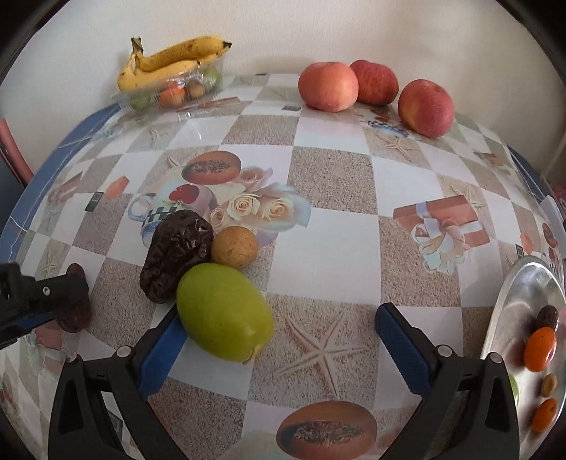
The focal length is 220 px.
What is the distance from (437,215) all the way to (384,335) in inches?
4.25

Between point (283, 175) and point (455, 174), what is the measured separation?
6.99 inches

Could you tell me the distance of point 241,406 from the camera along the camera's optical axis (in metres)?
0.087

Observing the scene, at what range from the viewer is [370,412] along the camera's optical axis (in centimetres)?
8.2

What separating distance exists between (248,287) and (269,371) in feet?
0.157

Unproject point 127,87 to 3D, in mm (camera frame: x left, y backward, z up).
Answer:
(245, -211, 248)

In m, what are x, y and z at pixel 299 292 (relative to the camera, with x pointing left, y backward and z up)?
(-0.010, -0.118, -0.027)

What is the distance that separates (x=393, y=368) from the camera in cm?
9.3

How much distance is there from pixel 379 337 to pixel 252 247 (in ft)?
0.282

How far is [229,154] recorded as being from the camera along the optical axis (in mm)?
174

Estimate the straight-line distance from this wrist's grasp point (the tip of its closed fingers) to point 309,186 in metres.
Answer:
0.084

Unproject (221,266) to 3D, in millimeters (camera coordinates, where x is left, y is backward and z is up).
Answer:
(27, -95, -11)

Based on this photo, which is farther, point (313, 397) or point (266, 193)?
point (266, 193)

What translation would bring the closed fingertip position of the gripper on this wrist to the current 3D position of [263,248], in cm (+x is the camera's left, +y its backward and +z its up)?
(1.2, -0.3, 3.3)

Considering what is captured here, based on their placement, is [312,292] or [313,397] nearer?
[313,397]

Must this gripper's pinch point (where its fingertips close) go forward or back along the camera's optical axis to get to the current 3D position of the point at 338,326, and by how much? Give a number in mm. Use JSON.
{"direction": "back", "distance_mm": 21}

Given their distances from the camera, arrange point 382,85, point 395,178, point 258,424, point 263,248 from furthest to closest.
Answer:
point 382,85
point 395,178
point 263,248
point 258,424

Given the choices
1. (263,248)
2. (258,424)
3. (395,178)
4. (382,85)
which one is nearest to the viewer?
(258,424)

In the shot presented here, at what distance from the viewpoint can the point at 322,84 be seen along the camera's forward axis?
186 mm

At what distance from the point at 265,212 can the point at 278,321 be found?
2.79 inches

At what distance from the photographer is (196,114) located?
22.4 cm

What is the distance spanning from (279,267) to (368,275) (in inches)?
2.11

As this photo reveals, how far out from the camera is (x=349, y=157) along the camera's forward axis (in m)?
0.166

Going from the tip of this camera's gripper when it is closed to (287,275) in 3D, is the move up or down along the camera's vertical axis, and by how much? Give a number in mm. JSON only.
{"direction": "up", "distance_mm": 18}

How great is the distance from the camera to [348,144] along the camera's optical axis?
0.175m

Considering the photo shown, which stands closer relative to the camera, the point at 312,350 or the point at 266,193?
the point at 312,350

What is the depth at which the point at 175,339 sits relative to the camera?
0.280 feet
